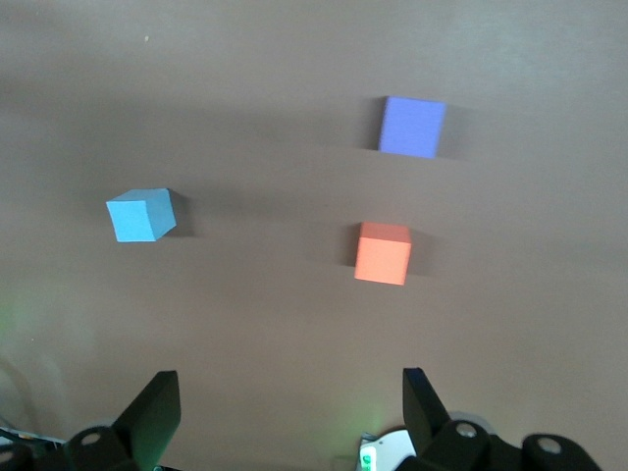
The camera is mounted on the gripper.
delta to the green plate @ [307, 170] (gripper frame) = not visible
pixel of the blue block = [140, 215]
